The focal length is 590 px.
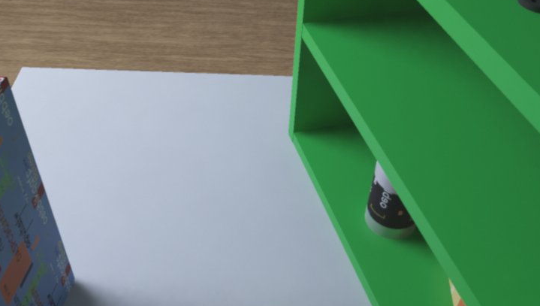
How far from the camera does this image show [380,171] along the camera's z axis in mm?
514

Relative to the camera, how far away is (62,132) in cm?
66.2

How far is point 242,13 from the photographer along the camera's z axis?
2030 mm

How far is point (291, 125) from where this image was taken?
654 mm

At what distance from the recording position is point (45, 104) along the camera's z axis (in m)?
0.695

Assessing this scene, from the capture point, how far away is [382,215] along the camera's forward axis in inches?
21.06

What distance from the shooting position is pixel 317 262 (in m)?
0.548

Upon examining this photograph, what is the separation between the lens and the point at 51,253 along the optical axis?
18.53 inches

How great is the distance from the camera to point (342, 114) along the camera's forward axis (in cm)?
65.7

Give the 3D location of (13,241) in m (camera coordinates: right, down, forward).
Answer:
(-0.174, 0.060, 0.407)

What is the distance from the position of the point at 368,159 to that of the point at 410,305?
17.8 centimetres

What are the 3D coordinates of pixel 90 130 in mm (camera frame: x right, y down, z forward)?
(-199, -25, 667)

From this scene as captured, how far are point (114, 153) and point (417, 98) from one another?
33.2 centimetres

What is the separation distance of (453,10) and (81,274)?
387 mm

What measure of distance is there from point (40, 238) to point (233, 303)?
16.8cm

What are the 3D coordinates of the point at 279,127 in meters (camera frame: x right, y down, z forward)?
(0.011, -0.029, 0.682)
